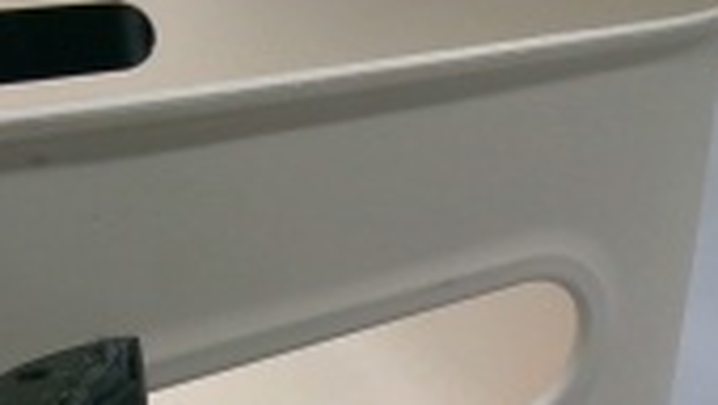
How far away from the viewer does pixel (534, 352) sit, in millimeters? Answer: 248 millimeters
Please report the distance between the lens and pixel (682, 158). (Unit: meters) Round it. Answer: 0.16 meters
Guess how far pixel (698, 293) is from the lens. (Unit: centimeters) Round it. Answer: 36 centimeters
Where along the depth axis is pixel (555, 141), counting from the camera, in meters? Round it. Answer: 0.14 meters
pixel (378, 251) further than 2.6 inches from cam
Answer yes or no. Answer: yes
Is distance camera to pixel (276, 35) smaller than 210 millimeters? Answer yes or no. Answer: no
